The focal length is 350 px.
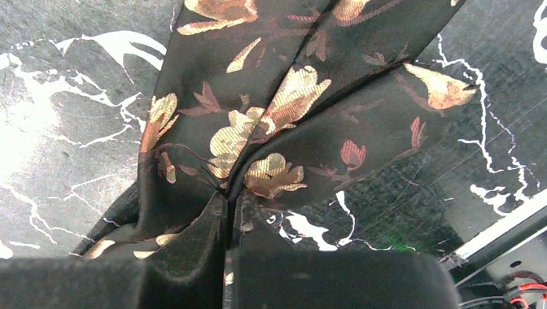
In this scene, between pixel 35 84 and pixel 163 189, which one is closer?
pixel 35 84

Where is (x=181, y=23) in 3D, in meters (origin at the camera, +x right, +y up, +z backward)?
(-0.028, 0.041, -0.108)

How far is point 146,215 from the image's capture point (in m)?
0.147

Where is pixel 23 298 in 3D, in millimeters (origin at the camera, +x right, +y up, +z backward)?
(-22, -13, -30)

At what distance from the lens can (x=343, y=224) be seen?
0.175 metres

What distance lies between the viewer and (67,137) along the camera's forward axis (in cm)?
12.4

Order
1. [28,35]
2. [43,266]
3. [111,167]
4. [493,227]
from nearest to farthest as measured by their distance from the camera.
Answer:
[43,266] < [28,35] < [111,167] < [493,227]

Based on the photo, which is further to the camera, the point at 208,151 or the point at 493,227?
the point at 493,227

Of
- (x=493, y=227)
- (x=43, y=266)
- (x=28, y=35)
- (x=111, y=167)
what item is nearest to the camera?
(x=43, y=266)

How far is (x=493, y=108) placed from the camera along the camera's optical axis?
14.9 cm

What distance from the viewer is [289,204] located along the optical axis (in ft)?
0.517

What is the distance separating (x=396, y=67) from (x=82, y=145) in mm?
118

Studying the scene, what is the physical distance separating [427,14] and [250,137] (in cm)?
7.3

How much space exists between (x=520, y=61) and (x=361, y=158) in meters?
0.069

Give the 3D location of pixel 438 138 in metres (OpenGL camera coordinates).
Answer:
(0.069, 0.007, -0.151)

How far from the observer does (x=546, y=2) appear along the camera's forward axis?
0.126 meters

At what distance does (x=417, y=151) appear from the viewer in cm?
15.3

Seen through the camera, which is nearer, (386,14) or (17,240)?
(386,14)

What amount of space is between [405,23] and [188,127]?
0.271 ft

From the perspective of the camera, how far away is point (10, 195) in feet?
0.438

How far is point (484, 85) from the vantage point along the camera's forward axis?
142 millimetres

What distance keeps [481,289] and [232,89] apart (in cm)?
19.2

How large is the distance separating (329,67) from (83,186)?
0.105 m
